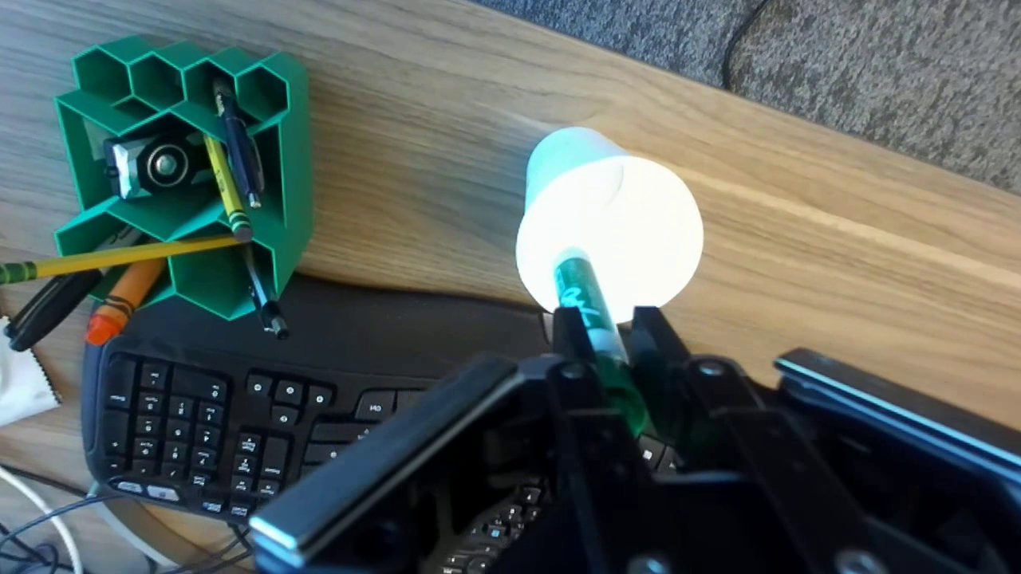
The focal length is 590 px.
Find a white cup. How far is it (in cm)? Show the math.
Location: (611, 208)
Edge pixels: (524, 212), (702, 243)
Size in the image = √((702 - 524)² + (243 - 212)²) = 181 px
Physical size ≈ 8.6 cm
Distance = focal length × physical size / size in the image = 590 × 8.6 / 181 = 28.0 cm
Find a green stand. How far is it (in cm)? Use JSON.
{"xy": [143, 94], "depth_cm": 29.1}
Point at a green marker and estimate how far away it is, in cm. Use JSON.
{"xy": [583, 289], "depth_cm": 18.7}
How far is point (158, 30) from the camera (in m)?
0.316
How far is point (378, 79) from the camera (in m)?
0.334
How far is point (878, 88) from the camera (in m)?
1.078
